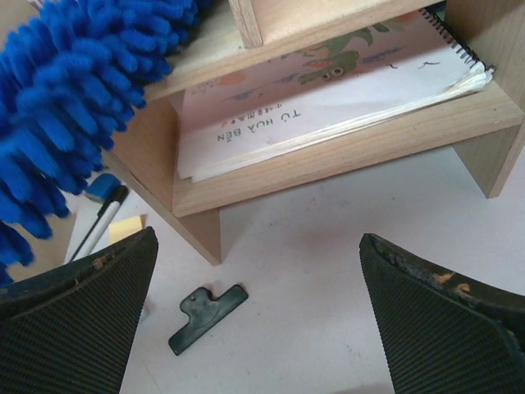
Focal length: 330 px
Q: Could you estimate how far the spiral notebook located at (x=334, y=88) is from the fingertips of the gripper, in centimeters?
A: ~21.5 centimeters
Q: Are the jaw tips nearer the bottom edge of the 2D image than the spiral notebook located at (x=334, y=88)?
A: yes
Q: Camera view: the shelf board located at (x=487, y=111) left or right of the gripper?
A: right
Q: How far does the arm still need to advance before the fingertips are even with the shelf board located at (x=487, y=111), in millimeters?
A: ~148 millimeters
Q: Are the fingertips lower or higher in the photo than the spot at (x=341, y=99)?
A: lower
